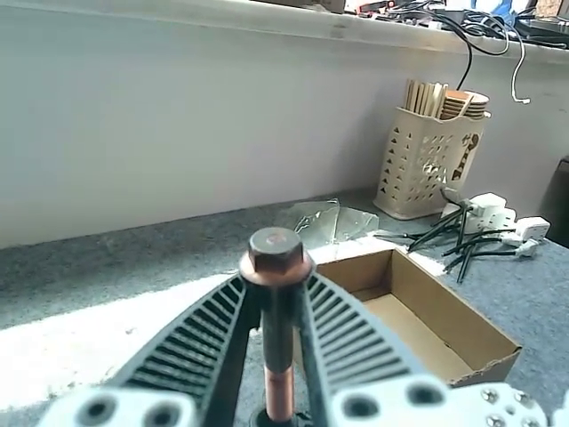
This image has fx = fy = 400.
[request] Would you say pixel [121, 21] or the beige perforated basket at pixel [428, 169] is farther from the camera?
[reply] the beige perforated basket at pixel [428, 169]
